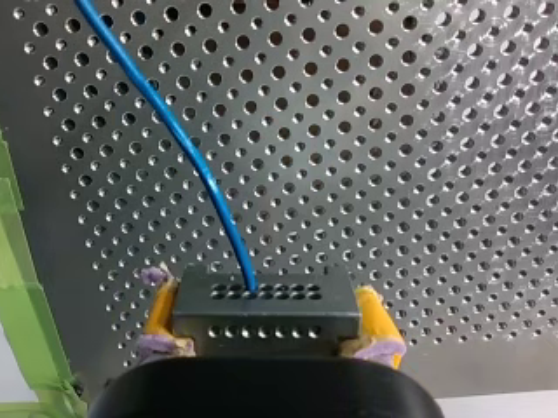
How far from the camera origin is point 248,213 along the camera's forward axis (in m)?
0.377

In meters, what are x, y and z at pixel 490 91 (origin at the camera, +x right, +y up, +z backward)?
(0.134, 0.075, -0.342)

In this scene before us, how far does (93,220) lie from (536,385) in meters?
0.396

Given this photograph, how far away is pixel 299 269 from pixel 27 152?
0.210m

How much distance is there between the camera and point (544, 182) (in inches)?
14.64

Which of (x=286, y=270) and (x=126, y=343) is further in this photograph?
(x=126, y=343)

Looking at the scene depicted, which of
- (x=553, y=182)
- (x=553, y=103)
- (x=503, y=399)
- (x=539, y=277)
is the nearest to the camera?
(x=553, y=103)

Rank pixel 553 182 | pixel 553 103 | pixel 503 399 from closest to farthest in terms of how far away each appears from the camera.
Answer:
pixel 553 103
pixel 553 182
pixel 503 399

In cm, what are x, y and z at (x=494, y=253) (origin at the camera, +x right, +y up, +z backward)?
(16.0, -3.3, -39.8)

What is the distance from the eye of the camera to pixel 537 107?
1.145ft

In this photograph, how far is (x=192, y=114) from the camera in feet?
1.138

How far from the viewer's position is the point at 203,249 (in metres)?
0.390

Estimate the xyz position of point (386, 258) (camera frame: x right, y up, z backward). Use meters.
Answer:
(0.081, -0.038, -0.398)

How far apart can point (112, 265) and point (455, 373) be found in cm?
30.1

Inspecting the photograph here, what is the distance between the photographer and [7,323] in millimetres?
418

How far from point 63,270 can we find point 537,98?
0.354 meters

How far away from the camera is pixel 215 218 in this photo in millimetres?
378

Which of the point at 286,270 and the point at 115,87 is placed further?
the point at 286,270

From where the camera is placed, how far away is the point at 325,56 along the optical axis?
32.8 cm

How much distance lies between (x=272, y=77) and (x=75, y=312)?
244mm

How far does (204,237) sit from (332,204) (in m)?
0.096

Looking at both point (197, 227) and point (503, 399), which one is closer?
point (197, 227)

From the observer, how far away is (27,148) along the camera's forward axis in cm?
35.1
